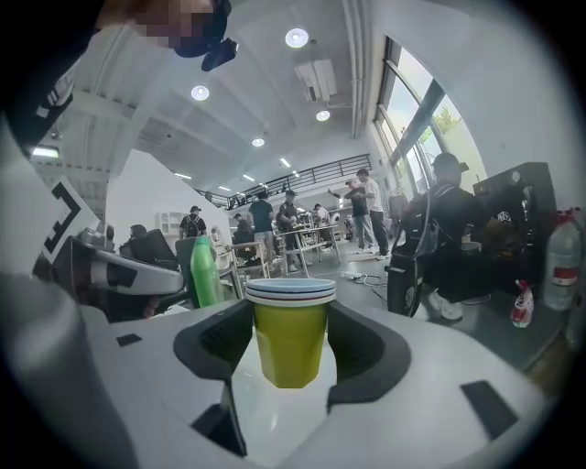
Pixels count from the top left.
- How much is the distance from the surface at [303, 163] to the surface at [396, 252] (meters)? Tell me briefly.
- Close to 5.99m.
- Range to the cups at pixel [290, 340] (meters)? Tell me briefly.
- Around 0.08m.
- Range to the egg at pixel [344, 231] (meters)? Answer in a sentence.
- There isn't an egg in this view.
